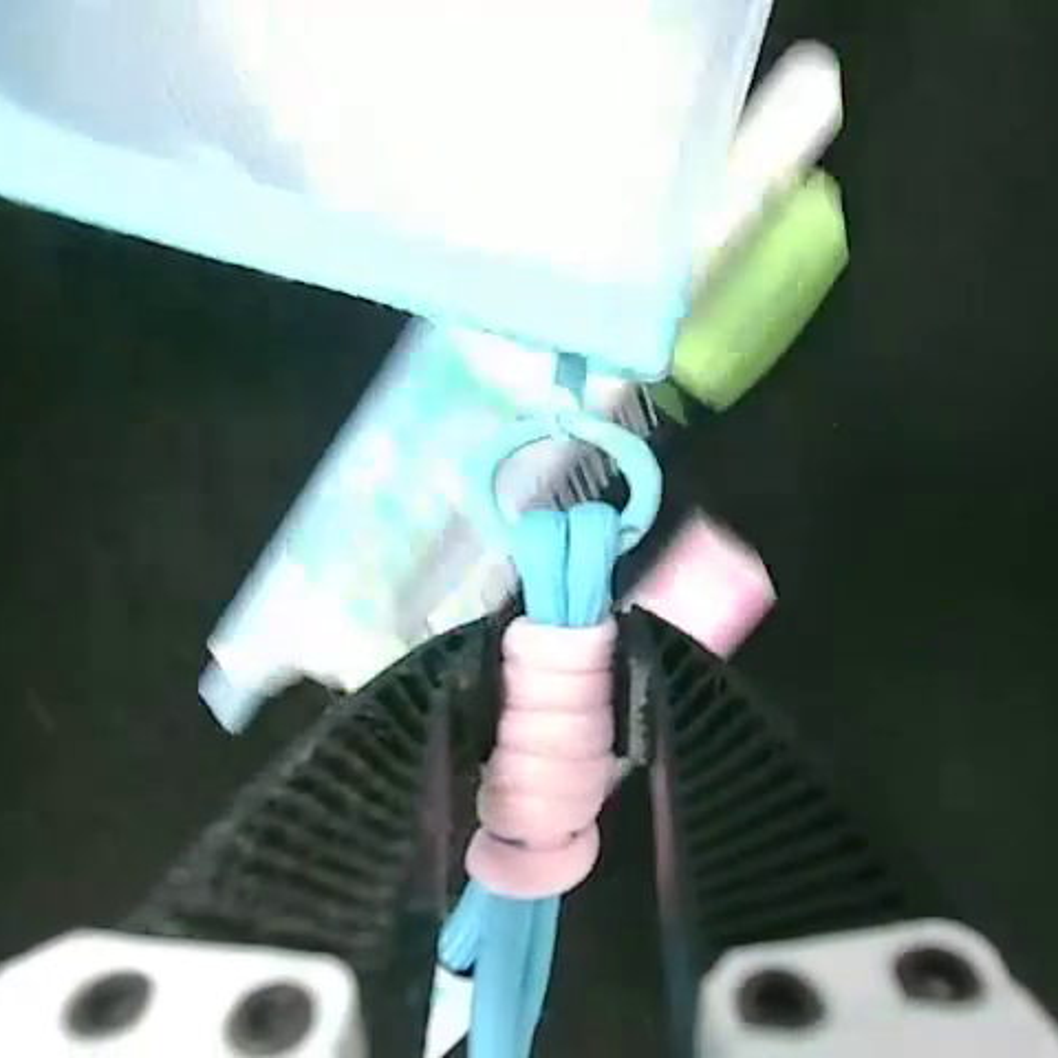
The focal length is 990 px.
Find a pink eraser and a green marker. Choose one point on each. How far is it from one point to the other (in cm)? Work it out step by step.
Pink eraser: pixel (699, 576), depth ≈ 18.9 cm
Green marker: pixel (765, 276), depth ≈ 17.9 cm
Gap in the image plane ≈ 5.6 cm
Depth gap = 18.9 - 17.9 = 1.0 cm
Straight-line distance = √(gap in the image plane² + depth gap²) = √(5.6² + 1.0²) = 5.7 cm
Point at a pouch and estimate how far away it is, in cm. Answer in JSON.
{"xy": [358, 113], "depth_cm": 17.2}
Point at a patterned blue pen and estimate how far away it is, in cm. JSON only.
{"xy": [358, 530], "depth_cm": 18.0}
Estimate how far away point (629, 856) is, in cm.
21.1
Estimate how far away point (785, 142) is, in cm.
17.6
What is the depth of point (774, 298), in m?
0.180
